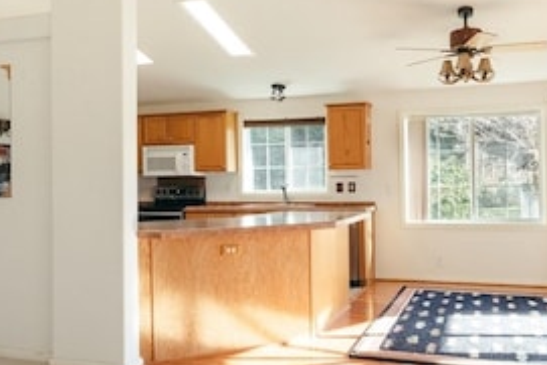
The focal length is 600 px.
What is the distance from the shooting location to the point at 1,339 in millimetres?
3924

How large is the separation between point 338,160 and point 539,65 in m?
2.40

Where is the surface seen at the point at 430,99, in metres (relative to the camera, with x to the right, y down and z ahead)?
(1.86, -0.98, 7.05)

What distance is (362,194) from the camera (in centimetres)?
734

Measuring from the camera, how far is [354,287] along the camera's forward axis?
21.8 ft

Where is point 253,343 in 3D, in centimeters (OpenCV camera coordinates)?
(-14, 114, 428)

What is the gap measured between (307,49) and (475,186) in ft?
8.72

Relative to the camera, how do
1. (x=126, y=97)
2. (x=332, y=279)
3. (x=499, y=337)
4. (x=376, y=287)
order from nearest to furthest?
(x=126, y=97) < (x=499, y=337) < (x=332, y=279) < (x=376, y=287)

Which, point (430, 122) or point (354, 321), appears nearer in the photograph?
point (354, 321)

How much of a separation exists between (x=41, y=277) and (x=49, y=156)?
0.76m

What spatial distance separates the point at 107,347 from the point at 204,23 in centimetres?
324

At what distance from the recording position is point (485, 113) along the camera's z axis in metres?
6.89

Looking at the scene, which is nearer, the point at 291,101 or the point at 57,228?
the point at 57,228

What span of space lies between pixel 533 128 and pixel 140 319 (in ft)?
16.7

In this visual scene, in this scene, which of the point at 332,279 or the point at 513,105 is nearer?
the point at 332,279

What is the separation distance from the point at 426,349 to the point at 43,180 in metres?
2.75

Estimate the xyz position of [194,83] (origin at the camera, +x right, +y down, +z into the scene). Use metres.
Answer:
(-0.92, -1.17, 7.10)

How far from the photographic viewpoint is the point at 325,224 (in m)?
4.85

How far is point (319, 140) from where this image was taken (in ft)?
24.8

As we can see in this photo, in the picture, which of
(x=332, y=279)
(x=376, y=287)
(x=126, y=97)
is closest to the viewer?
(x=126, y=97)

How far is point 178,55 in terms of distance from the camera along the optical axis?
6.26 metres

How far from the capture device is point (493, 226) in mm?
6837

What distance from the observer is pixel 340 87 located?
23.4 feet
